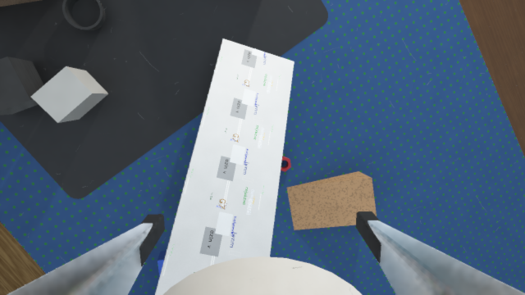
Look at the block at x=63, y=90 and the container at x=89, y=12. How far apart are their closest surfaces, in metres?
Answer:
0.039
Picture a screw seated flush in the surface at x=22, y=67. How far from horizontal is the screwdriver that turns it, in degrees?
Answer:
0
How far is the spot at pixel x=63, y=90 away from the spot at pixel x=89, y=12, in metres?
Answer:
0.093
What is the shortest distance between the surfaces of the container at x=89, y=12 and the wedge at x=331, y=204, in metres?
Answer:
0.271
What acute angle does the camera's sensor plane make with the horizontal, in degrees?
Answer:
13
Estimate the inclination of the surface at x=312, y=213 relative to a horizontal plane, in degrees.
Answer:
20
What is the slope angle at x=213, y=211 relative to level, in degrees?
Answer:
33
